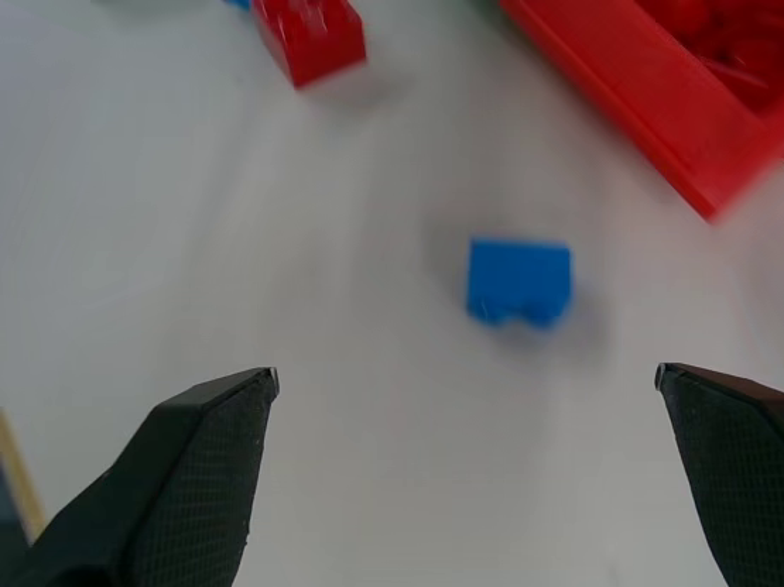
1. What gripper opening do I need for the blue block located at (521, 280) in centimetres?
About 3.1 cm
